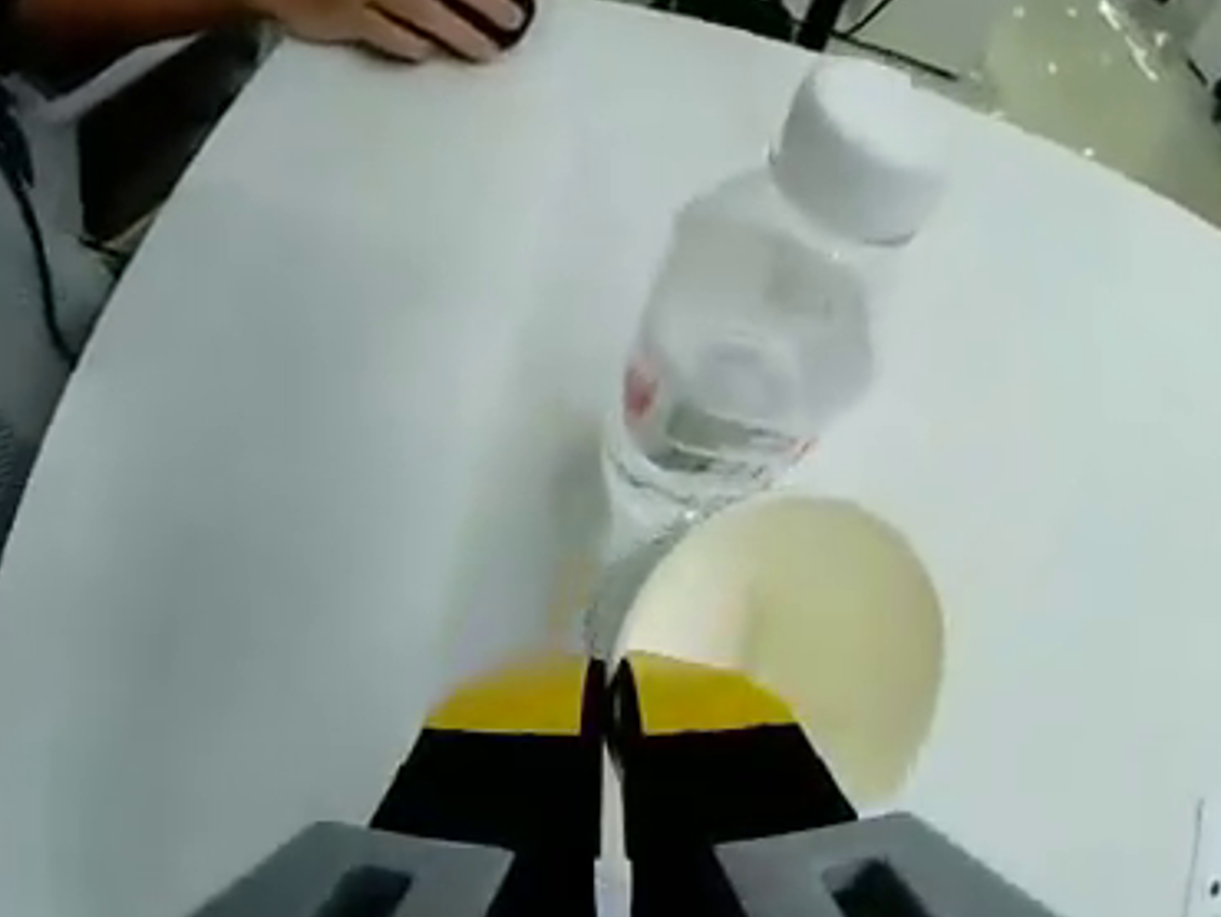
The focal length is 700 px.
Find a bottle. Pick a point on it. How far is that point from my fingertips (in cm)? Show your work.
Where the fingertips would meet: pixel (665, 646), depth ≈ 12.8 cm
Bottle: pixel (750, 354), depth ≈ 14.9 cm
Forward = object depth − fingertip depth = 14.9 − 12.8 = 2.1 cm
Right of the fingertips ≈ 2.0 cm
Down from the fingertips ≈ -5.7 cm
Straight-line distance = √(forward² + right² + down²) = √(2.1² + 2.0² + (-5.7)²) = 6.4 cm
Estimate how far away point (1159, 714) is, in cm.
23.2
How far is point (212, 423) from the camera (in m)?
0.242
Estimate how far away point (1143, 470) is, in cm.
30.1
